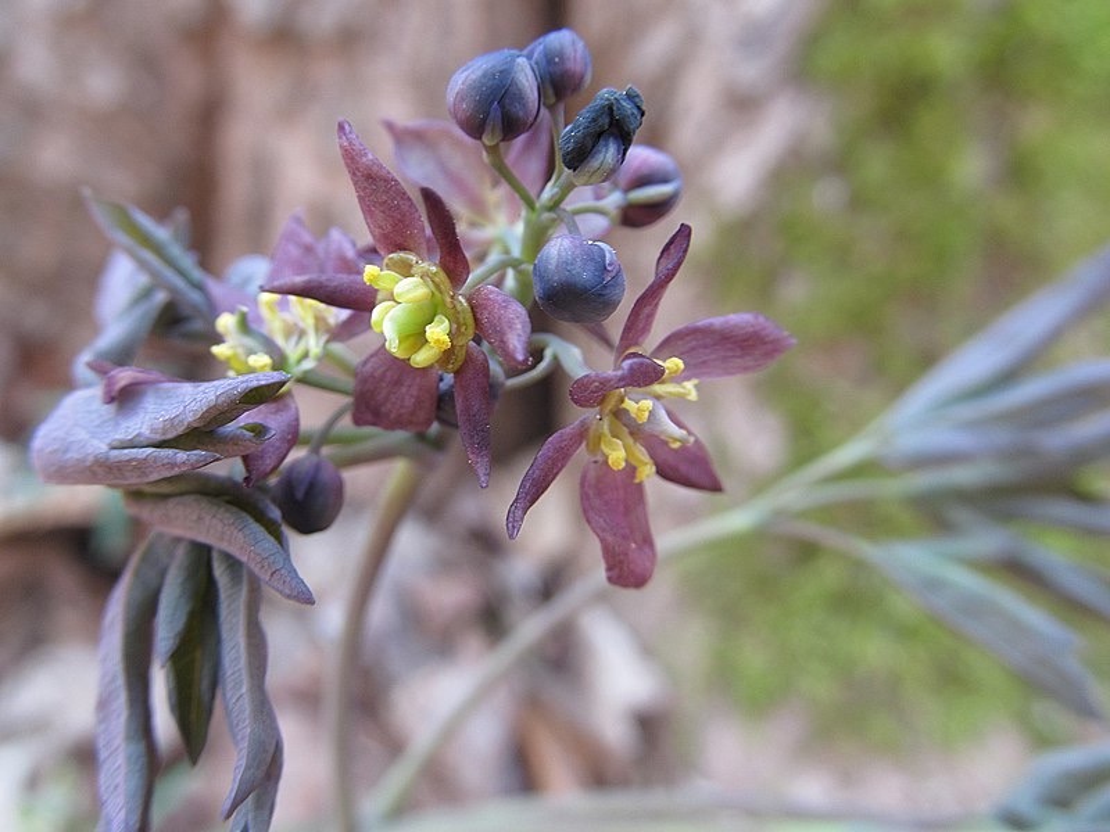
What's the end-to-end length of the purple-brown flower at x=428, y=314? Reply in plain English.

The estimated length of the purple-brown flower at x=428, y=314 is 2.0cm.

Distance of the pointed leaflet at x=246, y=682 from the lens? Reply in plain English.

The pointed leaflet at x=246, y=682 lies at roughly 6.6cm from the camera.

